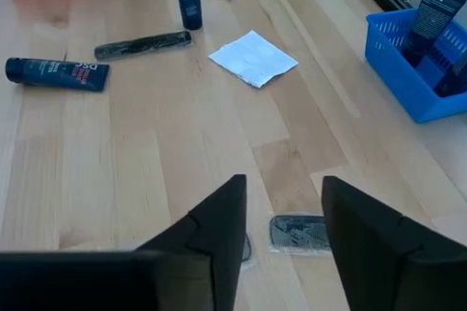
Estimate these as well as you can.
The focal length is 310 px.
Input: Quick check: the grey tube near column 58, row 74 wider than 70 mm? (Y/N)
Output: N
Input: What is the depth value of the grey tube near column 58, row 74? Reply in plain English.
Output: The camera is separated from the grey tube near column 58, row 74 by 359 mm.
